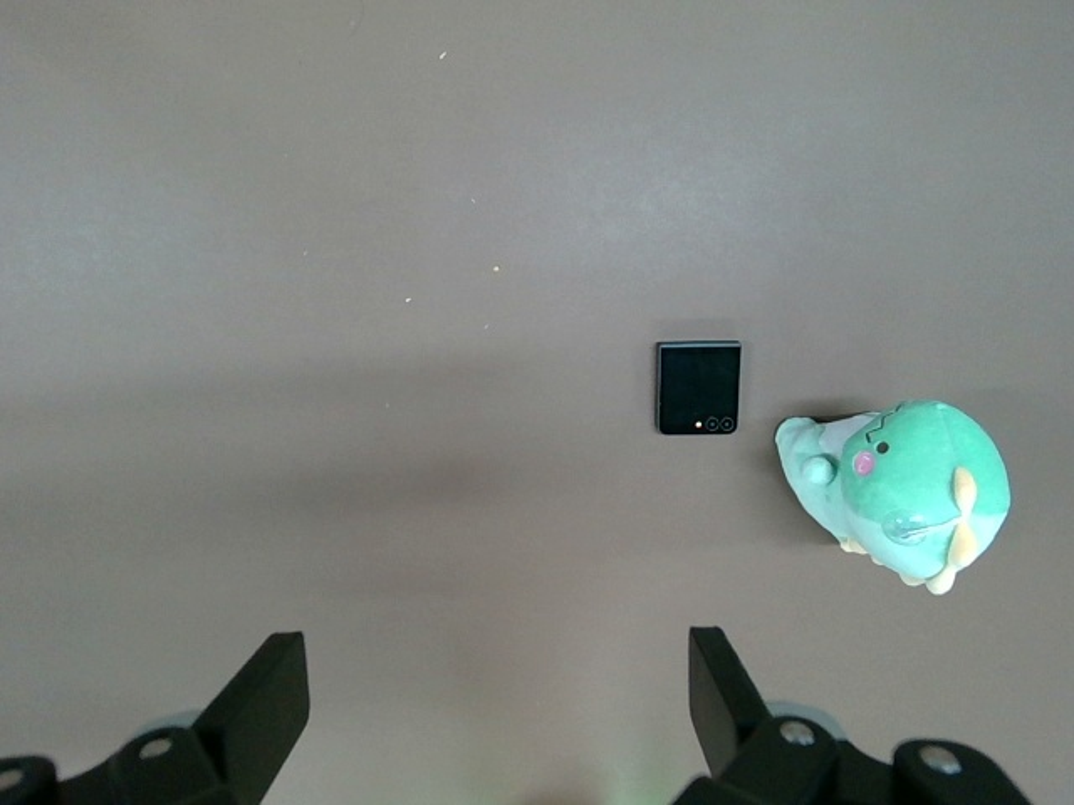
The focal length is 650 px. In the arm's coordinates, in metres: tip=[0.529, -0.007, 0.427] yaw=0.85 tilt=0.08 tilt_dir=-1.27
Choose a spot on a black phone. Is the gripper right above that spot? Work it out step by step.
Black phone: at (698, 373)
Where the gripper would land: (544, 382)
Gap right in the picture ≈ 0.137 m
Gap up in the picture ≈ 0.009 m
Picture right, in the arm's axes = (cos(yaw), sin(yaw)) = (cos(0.85), sin(0.85)) = (0.660, 0.751)
Picture up, in the arm's axes = (-sin(yaw), cos(yaw)) = (-0.751, 0.660)
Move = gap right × picture right + gap up × picture up = 0.137 × (0.660, 0.751) + 0.009 × (-0.751, 0.660) = (0.084, 0.109) m
Goal = tip + move = (0.529, -0.007) + (0.084, 0.109) = (0.613, 0.102) m
Distance to move = √(0.084² + 0.109²) = 0.138 m
Lined up (within 0.02 m)? 0.138 ≥ 0.02, so no
